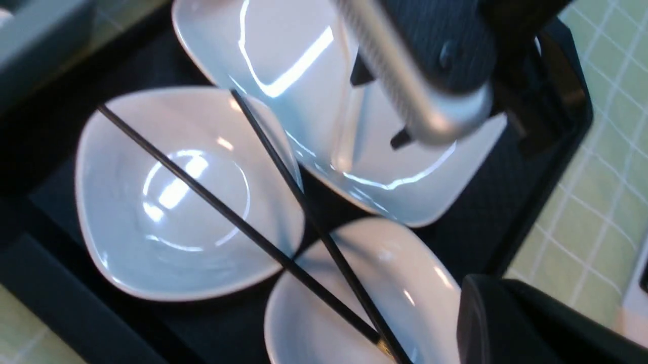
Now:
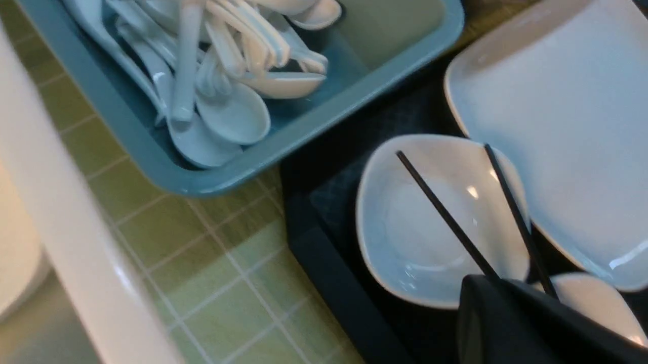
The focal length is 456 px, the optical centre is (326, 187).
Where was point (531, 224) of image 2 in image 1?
[301, 169]
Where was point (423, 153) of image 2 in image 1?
[154, 113]
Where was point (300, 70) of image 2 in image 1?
out of view
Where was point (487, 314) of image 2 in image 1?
on the gripper
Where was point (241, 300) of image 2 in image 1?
out of view
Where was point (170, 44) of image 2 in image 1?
out of view
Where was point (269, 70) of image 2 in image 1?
out of view
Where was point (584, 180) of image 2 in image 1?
[365, 108]
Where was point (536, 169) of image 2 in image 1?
[309, 106]
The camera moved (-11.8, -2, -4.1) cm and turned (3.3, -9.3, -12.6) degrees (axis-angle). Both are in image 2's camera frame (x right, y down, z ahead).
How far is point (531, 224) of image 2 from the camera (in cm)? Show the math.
Same point in image 1: (301, 169)
Lens distortion: small
With the camera's turn undone = (301, 169) rotated by (-3.3, 9.3, 12.6) degrees = (376, 198)
Parallax in x = 376 - 531 = -155 px
Pixels from centre = 376 - 326 = 50 px
Depth = (focal length * move right - pixels from centre * move ahead) / parallax = (456 * (-11.8) - 50 * (-4.1)) / (-155) = (-5380.8 - (-205)) / (-155) = -5175.8 / (-155) = 33.4 cm
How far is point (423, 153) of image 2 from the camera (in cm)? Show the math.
Same point in image 1: (154, 113)
Lens distortion: small
With the camera's turn undone = (154, 113) rotated by (-3.3, 9.3, 12.6) degrees = (251, 116)
Parallax in x = 251 - 423 = -172 px
Pixels from centre = 251 - 326 = -75 px
Depth = (focal length * move right - pixels from centre * move ahead) / parallax = (456 * (-11.8) - (-75) * (-4.1)) / (-172) = (-5380.8 - 307.5) / (-172) = -5688.3 / (-172) = 33.1 cm
